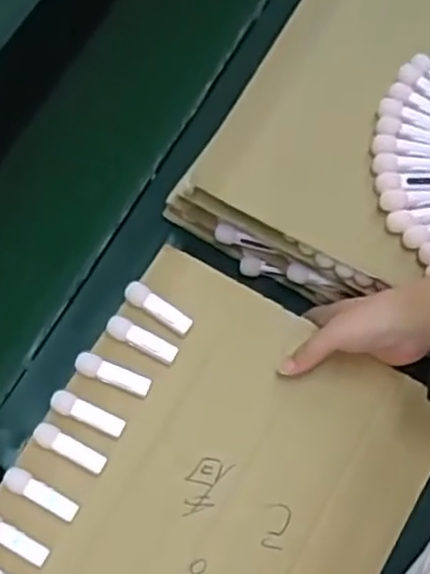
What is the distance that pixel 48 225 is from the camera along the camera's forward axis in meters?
0.929

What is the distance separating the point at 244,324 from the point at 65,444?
0.187 metres

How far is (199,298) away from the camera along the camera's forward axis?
2.014 feet

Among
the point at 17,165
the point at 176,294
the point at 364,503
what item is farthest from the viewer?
the point at 17,165

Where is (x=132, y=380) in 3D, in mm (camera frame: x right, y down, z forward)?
(-70, 79, 571)

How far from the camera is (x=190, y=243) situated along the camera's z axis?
0.733 m

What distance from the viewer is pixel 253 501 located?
55.3 cm

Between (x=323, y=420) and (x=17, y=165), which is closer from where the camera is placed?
(x=323, y=420)

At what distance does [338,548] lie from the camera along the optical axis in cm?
53.8

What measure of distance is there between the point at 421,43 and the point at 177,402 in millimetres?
507

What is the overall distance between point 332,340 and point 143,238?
0.851 ft

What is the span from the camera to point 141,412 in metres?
0.566

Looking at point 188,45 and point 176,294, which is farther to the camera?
point 188,45

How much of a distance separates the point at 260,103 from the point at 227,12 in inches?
8.86

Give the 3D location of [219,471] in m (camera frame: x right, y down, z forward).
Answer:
(0.004, 0.153, 0.557)

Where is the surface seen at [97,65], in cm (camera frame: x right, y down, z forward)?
(-15.1, -27.4, 91.6)

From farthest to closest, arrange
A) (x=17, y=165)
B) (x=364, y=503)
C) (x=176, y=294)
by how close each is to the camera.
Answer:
(x=17, y=165) → (x=176, y=294) → (x=364, y=503)

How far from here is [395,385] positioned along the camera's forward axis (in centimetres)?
59.8

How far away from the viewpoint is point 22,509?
1.701ft

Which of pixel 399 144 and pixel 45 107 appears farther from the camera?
pixel 45 107

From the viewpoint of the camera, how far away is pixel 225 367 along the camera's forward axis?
593 millimetres

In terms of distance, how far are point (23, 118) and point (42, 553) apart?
23.61 inches

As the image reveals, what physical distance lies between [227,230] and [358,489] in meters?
0.270
